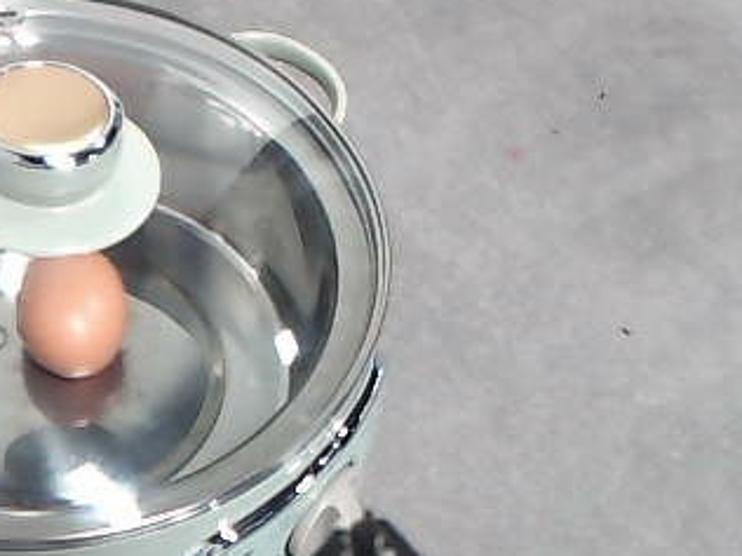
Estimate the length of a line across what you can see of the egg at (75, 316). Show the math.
Actual span ≈ 4.5 cm
Opposite edges: (17, 316), (127, 316)
Apparent span = 127 - 17 = 110 px
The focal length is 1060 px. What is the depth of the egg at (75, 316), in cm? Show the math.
Distance = focal length × actual span / apparent span = 1060 × 4.5 / 110 = 43.4 cm
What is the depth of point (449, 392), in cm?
52.8
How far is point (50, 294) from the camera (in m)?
0.43
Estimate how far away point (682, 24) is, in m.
0.73
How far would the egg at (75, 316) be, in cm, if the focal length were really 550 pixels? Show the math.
Distance = focal length × actual span / apparent span = 550 × 4.5 / 110 = 22.5 cm
